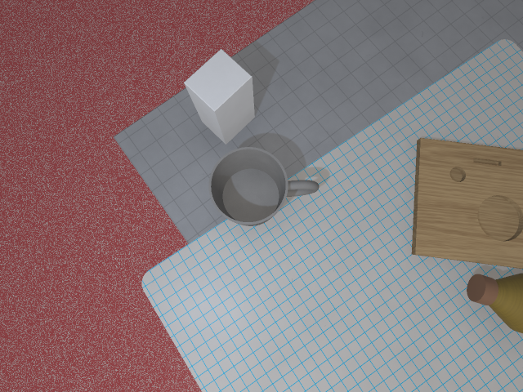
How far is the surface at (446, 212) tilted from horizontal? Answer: ~0°.
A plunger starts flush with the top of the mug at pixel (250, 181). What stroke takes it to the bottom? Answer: ~63 mm.
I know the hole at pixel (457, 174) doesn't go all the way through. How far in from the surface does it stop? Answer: ~8 mm.
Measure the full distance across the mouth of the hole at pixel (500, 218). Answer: ~54 mm.
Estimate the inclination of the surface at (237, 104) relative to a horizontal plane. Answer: ~90°.
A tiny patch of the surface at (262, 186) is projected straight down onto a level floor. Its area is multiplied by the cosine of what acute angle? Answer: ~0°.
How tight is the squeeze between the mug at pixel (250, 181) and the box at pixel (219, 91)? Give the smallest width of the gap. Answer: ~34 mm.
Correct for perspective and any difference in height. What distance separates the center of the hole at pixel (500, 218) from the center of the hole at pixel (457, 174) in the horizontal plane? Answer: ~69 mm.
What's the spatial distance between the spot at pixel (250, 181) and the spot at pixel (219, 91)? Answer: ~117 mm.
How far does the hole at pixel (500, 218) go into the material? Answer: ~8 mm.
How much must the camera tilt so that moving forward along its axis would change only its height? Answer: ~10°.
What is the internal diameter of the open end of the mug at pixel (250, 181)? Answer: ~75 mm.
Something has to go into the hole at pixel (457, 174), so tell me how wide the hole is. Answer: ~19 mm.
